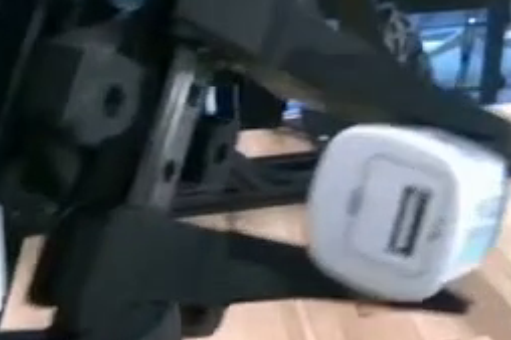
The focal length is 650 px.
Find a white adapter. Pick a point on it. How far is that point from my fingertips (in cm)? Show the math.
Where the fingertips would meet: pixel (370, 320), depth ≈ 10.9 cm
White adapter: pixel (407, 198), depth ≈ 11.6 cm
Ahead = object depth - fingertip depth = 11.6 - 10.9 = 0.7 cm
Right of the fingertips ≈ 0.7 cm
Down from the fingertips ≈ -2.0 cm
Total distance = sqrt(ahead^2 + right^2 + down^2) = sqrt(0.7^2 + 0.7^2 + (-2.0)^2) = 2.2 cm
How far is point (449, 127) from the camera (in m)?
0.136
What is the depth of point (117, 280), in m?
0.144
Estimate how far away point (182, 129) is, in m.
0.167
